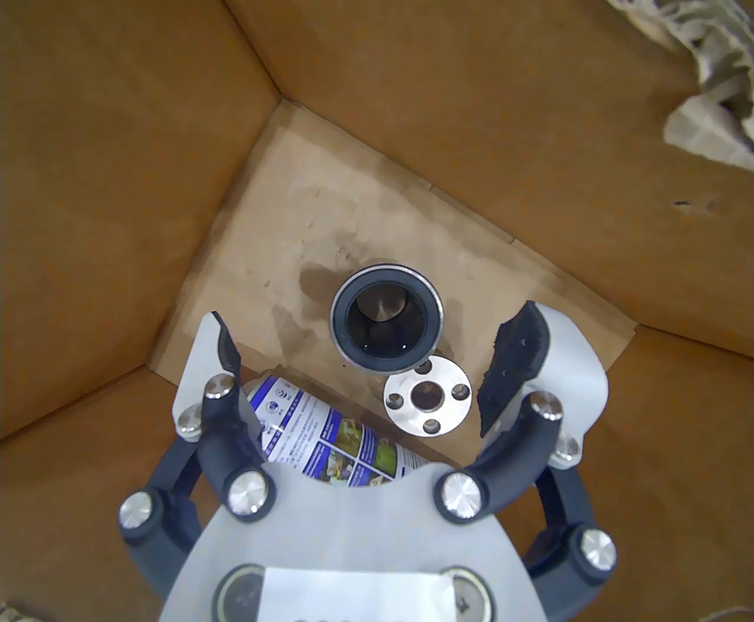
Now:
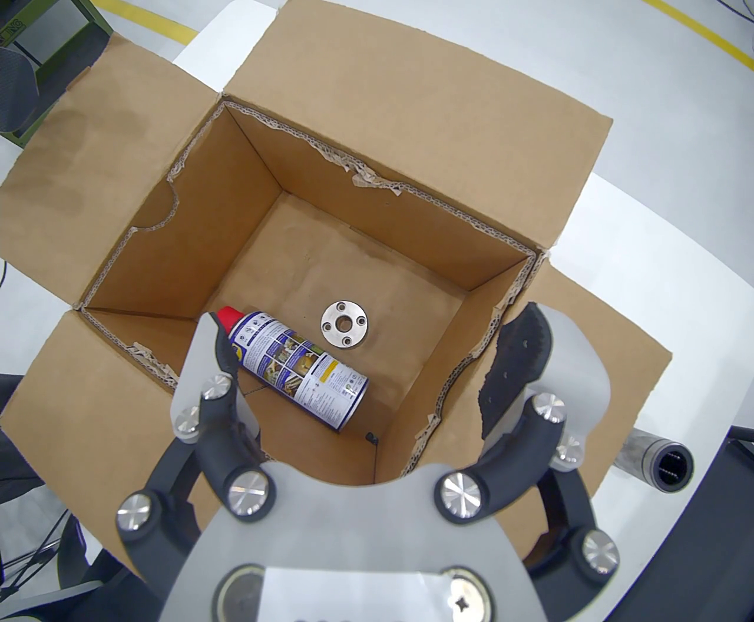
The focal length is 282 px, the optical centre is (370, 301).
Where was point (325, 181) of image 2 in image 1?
[444, 87]
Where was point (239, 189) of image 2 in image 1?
[174, 105]
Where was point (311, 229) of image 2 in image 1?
[349, 191]
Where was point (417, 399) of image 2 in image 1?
hidden
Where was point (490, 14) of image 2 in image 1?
out of view
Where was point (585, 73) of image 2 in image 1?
out of view
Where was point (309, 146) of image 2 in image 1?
out of view
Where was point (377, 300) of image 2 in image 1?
[479, 339]
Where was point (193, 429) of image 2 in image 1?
on the gripper
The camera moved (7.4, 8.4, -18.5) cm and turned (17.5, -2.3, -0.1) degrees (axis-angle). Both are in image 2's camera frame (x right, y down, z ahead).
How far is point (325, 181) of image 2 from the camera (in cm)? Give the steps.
Match in image 1: (444, 87)
Lens distortion: too large to triangulate
Depth ≈ 28.7 cm
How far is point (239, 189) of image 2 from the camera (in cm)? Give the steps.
Match in image 1: (174, 105)
Lens distortion: too large to triangulate
Depth ≈ 31.8 cm
